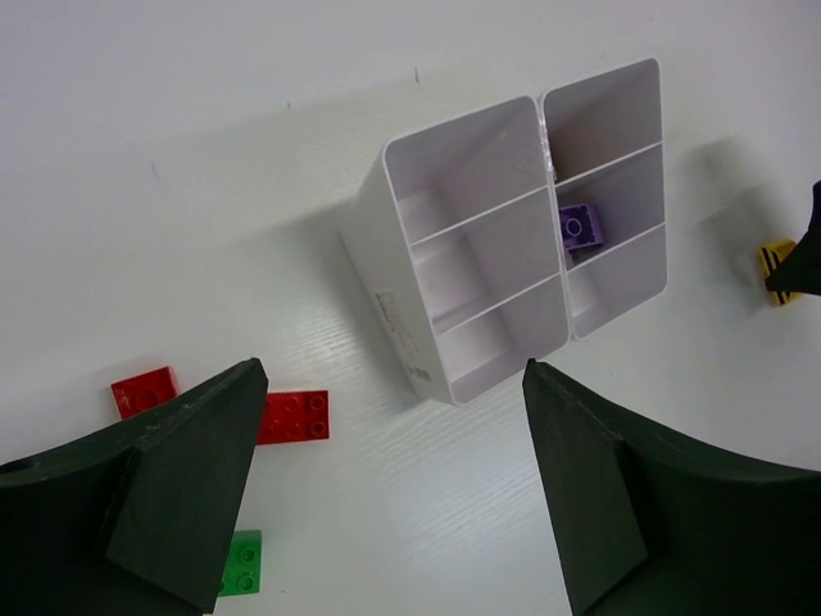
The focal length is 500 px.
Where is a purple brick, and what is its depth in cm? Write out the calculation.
Location: (580, 218)
Edges: (576, 204), (584, 247)
Span in the image = sqrt((584 - 576)^2 + (247 - 204)^2) = 44 px
Physical span: about 3.3 cm
Depth = focal length * physical span / span in the image = 500 * 3.3 / 44 = 37.5 cm
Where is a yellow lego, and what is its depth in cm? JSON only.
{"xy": [774, 253], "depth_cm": 48.3}
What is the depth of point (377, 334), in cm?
36.0
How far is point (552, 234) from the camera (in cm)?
29.9
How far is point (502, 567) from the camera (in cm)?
37.1
